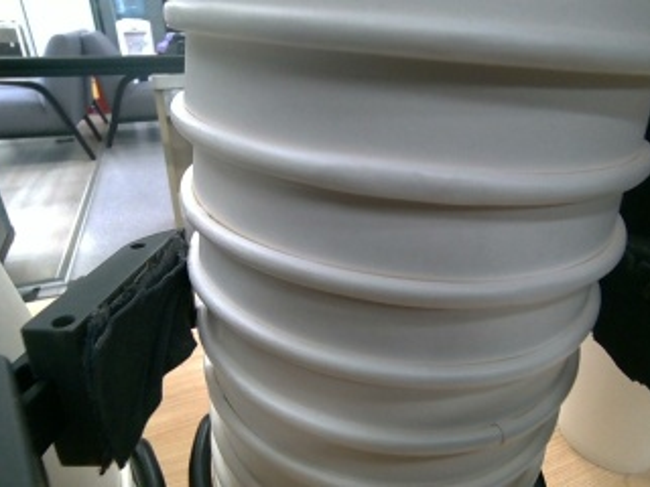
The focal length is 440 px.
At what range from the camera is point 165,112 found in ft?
4.709

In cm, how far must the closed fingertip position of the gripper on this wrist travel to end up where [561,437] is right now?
25.2

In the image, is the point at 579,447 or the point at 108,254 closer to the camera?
the point at 579,447

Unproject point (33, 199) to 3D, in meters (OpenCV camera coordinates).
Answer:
(-1.526, -0.229, 2.378)

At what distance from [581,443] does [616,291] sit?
240 millimetres

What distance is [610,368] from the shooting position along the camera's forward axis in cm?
22.9

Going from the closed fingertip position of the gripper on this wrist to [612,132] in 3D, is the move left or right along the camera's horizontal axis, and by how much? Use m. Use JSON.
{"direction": "right", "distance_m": 0.019}

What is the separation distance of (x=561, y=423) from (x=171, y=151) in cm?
146.7

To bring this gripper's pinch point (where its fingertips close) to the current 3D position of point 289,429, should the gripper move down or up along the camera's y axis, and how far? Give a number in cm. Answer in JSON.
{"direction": "down", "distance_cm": 2.1}

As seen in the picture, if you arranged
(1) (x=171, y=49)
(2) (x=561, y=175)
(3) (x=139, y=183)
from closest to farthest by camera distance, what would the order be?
(2) (x=561, y=175)
(1) (x=171, y=49)
(3) (x=139, y=183)

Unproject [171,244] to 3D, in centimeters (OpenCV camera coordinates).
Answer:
(-3.1, 0.0, 9.1)

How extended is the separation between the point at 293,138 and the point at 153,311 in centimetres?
4.6

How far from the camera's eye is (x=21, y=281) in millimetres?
1676

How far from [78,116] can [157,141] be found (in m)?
0.541

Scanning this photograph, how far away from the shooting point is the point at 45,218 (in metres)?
2.176

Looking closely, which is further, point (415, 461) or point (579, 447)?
point (579, 447)

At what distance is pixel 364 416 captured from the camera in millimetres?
62

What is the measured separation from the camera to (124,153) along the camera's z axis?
314.0 centimetres

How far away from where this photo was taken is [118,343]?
0.232 feet

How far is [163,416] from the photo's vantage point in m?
0.303

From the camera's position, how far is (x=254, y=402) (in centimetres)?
6.9

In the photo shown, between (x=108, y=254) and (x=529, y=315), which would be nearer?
(x=529, y=315)

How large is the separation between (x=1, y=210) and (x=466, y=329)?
209.9cm

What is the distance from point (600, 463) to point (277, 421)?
11.15 inches

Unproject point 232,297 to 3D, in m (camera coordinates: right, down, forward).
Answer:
(-0.014, 0.008, 0.067)

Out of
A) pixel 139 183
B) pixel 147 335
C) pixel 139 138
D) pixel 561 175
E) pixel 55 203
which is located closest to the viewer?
pixel 561 175

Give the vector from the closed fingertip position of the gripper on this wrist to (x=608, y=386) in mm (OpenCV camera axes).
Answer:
(142, 72, 122)
